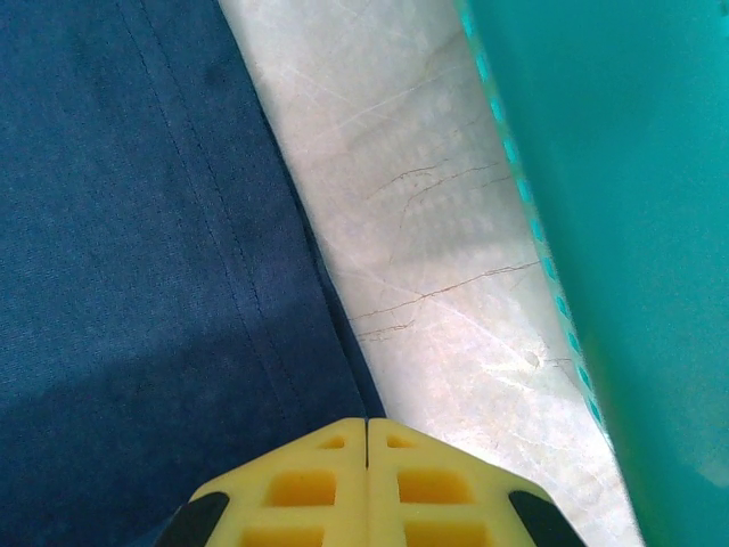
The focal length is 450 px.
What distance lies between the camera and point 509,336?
139 mm

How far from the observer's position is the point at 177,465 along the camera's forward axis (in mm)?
139

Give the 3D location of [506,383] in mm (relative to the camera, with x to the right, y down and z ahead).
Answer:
(46, 34, 141)

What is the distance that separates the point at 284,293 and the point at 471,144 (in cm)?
6.9

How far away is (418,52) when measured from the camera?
0.409ft

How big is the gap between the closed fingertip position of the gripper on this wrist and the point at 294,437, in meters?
0.05

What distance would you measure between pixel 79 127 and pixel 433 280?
0.11m

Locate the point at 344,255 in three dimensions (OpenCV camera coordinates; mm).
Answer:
(-4, -6, 133)

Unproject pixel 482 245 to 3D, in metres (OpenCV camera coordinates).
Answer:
(0.037, -0.009, 0.134)

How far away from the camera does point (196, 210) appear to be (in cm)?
12.8

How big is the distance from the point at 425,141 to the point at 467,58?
0.03m

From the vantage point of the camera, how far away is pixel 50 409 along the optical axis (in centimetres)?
13.5

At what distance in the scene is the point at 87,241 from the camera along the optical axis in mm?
128

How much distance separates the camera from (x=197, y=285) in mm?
132

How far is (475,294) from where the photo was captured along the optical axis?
0.447 ft

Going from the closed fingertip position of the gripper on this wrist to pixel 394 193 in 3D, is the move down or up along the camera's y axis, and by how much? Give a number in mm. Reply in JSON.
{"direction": "up", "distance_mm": 59}

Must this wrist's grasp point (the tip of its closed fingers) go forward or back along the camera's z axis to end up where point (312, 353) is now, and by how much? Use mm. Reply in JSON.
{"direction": "forward", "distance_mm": 42}

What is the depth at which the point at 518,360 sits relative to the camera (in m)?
0.14

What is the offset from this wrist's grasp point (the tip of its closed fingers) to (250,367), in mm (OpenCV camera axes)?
(-35, -7, 43)

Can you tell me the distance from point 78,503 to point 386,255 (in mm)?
124

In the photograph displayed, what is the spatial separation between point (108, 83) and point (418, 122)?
86 mm

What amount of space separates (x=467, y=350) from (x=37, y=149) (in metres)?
0.14
